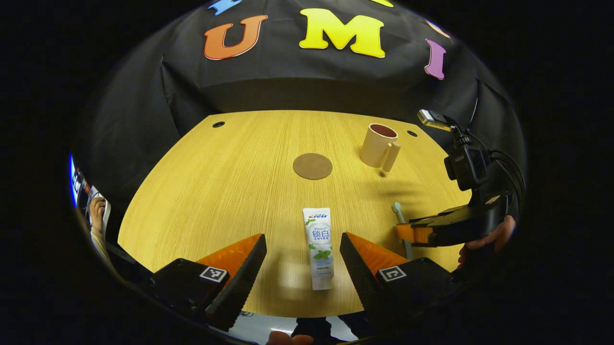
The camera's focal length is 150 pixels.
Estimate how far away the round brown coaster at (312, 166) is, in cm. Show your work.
Physical span ≈ 8.8 cm
Edges: (293, 166), (332, 166)
Span in the image = 332 − 293 = 39 px
Distance = focal length × physical span ÷ span in the image = 150 × 8.8 ÷ 39 = 33.8 cm
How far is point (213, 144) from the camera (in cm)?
39.3
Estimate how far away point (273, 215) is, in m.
0.250
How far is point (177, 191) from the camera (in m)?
0.258
